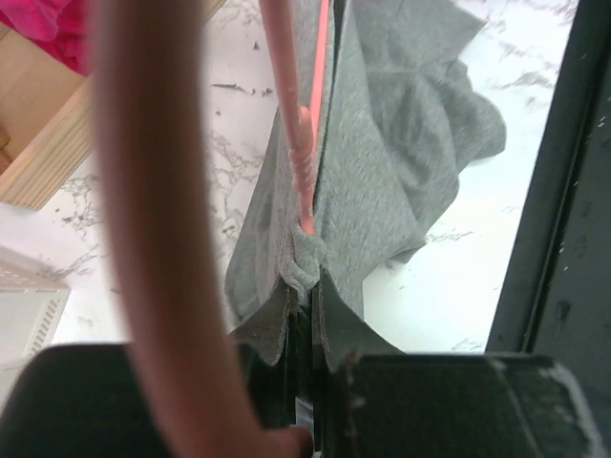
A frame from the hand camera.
Say whether the spot at x=280, y=276 is located less than 68 mm from the camera that shot this.
(A) No
(B) Yes
(A)
Taking the spot at x=591, y=347 as the reference, how far behind it is the spot at x=51, y=336 in depth?
(A) 99 mm
(B) 47 mm
(C) 22 mm
(A)
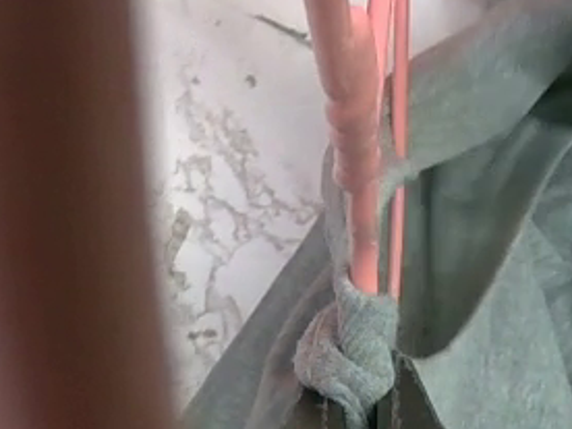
Say whether the spot at x=533, y=119 is located less than 400 mm from the camera that shot this.
(A) Yes
(B) No
(A)
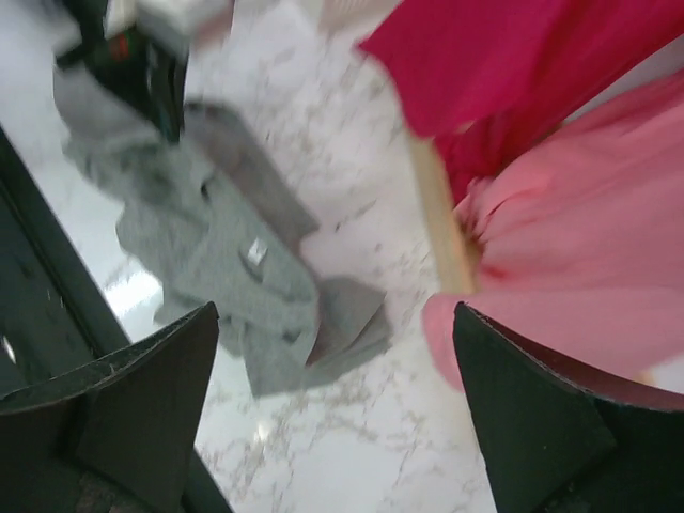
Say whether the spot at x=199, y=204 is located less than 700 mm from the camera that shot this.
(A) Yes
(B) No
(A)
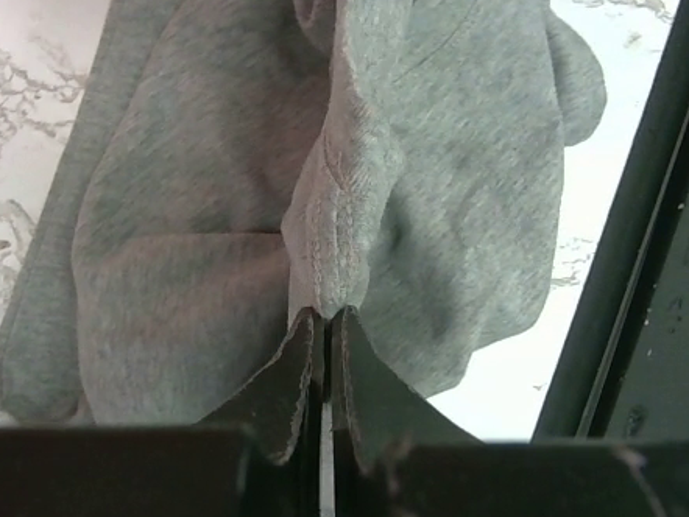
Say whether the spot at x=610, y=383 is located less than 160 mm from the camera that shot this.
(A) Yes
(B) No
(B)
